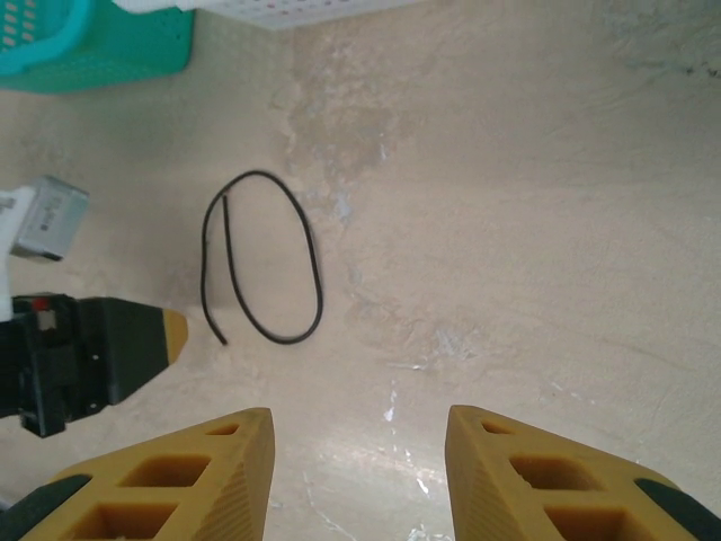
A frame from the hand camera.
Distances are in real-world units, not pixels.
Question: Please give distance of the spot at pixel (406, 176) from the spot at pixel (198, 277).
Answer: approx. 179 mm

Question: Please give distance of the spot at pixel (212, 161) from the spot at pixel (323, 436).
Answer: approx. 217 mm

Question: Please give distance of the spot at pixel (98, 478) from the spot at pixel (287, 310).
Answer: approx. 240 mm

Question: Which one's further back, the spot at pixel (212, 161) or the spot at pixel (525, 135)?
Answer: the spot at pixel (212, 161)

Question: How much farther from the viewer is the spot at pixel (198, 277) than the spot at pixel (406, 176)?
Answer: approx. 71 mm

